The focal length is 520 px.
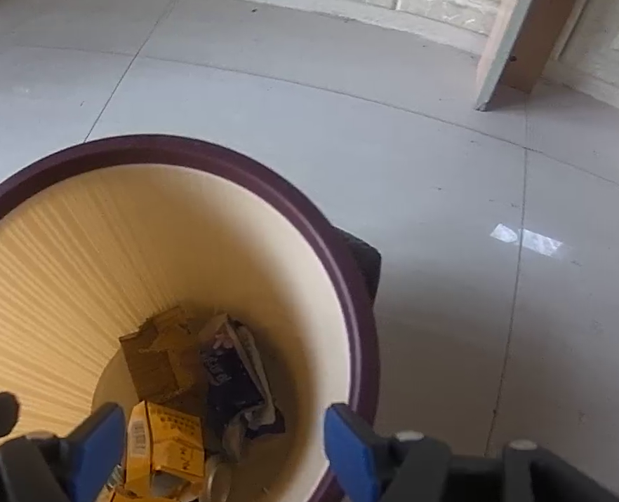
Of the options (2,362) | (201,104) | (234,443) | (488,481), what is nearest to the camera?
(488,481)

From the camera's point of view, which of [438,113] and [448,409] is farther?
[438,113]

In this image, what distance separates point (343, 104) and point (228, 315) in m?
0.62

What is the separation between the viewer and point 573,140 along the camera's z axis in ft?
3.16

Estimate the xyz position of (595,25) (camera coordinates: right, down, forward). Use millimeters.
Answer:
(575, -442, 845)

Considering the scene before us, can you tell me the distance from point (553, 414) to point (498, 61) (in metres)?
0.60

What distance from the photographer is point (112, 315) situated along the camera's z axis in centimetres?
43.4

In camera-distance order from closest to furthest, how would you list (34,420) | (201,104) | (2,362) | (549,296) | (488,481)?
1. (488,481)
2. (2,362)
3. (34,420)
4. (549,296)
5. (201,104)

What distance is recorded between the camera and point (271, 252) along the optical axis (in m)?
0.32

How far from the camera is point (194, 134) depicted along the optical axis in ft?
3.01

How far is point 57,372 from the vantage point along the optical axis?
0.39 meters

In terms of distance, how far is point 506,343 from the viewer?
78.4 cm

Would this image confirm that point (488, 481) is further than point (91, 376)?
No

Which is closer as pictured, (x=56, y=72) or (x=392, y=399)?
(x=392, y=399)

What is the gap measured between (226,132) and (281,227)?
2.223 ft

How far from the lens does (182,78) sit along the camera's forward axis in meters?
0.98

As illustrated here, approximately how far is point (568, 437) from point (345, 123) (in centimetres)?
66.4

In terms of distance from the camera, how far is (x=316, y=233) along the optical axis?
26.3cm

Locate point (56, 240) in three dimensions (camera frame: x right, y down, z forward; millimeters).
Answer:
(-165, -9, 315)

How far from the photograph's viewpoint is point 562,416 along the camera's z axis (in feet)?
2.42

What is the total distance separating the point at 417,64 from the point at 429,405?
670 millimetres

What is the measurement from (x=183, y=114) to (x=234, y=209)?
0.70 metres

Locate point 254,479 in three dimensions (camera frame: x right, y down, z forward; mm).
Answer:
(-44, 199, 421)
